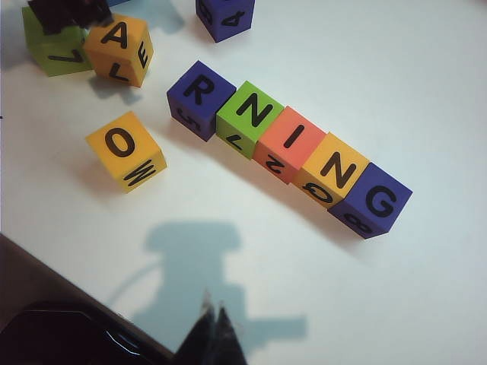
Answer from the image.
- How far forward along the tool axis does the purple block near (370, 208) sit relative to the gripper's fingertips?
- ~19.5 cm
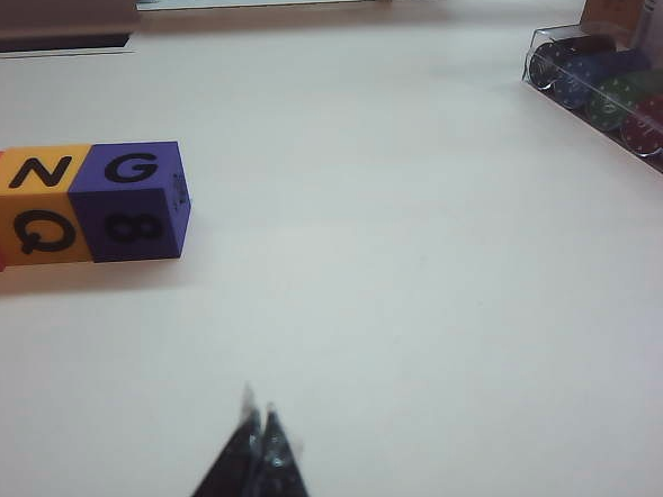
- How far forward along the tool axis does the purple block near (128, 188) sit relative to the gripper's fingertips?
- ~17.7 cm
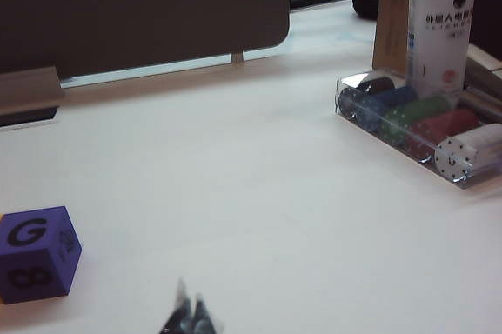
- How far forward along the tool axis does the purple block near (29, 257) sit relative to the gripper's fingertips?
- ~14.2 cm
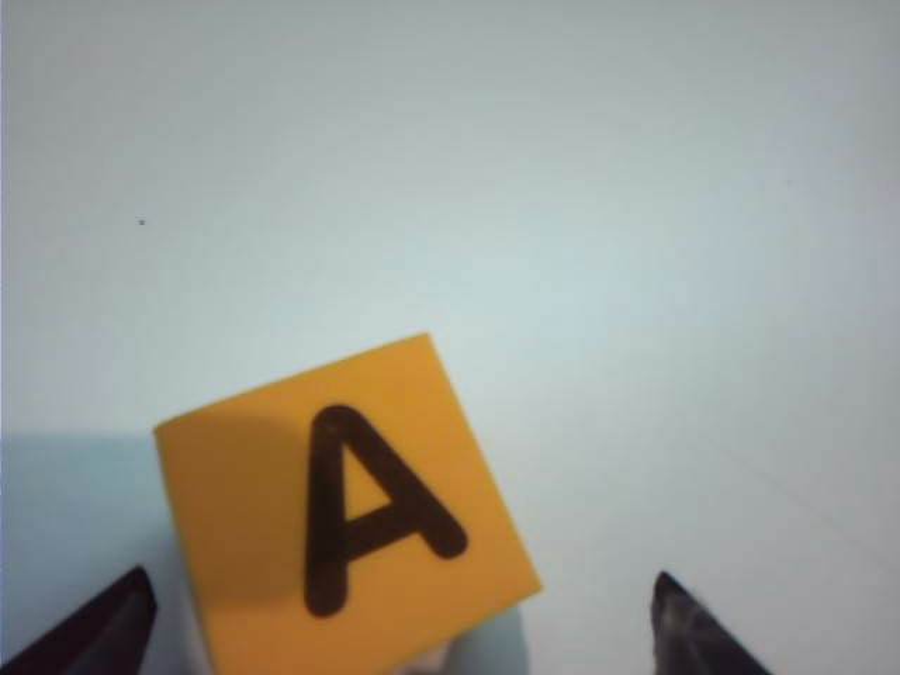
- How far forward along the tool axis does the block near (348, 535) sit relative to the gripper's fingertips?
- ~0.7 cm
